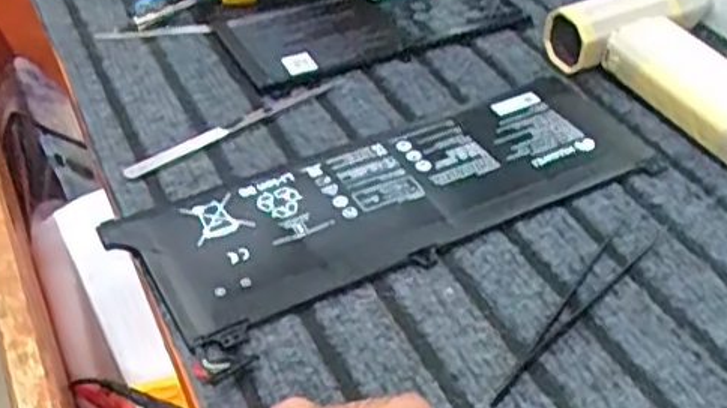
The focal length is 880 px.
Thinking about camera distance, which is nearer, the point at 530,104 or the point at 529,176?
the point at 529,176

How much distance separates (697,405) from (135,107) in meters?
0.331

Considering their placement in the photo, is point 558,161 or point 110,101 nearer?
point 558,161

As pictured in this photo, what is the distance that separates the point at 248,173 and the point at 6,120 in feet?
1.093

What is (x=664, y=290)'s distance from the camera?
38.7cm

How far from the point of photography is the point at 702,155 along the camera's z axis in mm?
457

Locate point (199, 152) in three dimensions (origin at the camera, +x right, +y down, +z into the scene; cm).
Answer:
(-8.6, -2.7, 46.0)

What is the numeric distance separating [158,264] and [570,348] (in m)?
0.182

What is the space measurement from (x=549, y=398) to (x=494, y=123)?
17.5 cm

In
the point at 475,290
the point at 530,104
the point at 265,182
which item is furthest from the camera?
the point at 530,104

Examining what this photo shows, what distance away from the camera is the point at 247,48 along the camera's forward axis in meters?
0.534

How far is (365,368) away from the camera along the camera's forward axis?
14.00 inches

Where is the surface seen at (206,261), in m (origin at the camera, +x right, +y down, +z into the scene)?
(-0.070, 0.026, 0.391)

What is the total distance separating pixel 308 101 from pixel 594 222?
0.175 m

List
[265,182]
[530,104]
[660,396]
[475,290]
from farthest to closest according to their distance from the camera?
[530,104] > [265,182] > [475,290] > [660,396]

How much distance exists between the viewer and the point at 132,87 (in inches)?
20.07

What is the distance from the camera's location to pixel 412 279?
39.1 cm

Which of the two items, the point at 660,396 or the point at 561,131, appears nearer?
the point at 660,396

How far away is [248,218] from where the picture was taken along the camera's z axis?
414mm

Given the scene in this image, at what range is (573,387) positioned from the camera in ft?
1.135

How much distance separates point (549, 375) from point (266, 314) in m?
0.119

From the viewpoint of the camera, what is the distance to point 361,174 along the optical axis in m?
0.437

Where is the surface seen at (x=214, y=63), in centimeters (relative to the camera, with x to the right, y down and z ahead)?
(-9.0, -8.4, 53.0)
